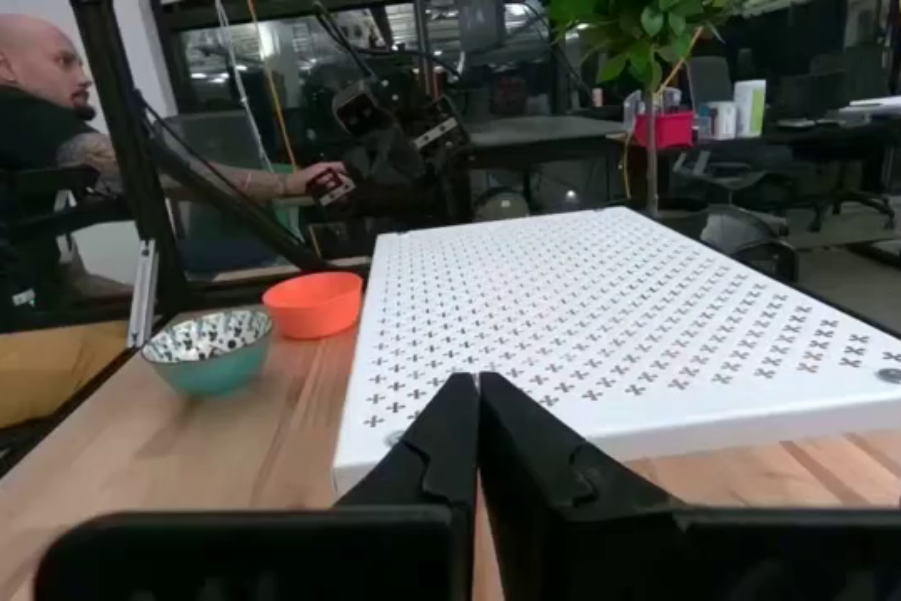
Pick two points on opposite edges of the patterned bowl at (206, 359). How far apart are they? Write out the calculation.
Actual span ≈ 10.2 cm
Edge pixels: (156, 368), (269, 340)
Apparent span = √((269 - 156)² + (368 - 340)²) = 116 px
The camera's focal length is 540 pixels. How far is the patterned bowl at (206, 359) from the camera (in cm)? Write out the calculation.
Distance = focal length × actual span / apparent span = 540 × 10.2 / 116 = 47.5 cm
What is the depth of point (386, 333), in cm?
27.4
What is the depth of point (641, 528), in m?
0.040
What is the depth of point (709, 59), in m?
2.460
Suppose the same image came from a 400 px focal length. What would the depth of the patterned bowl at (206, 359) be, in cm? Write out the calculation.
Distance = focal length × actual span / apparent span = 400 × 10.2 / 116 = 35.2 cm
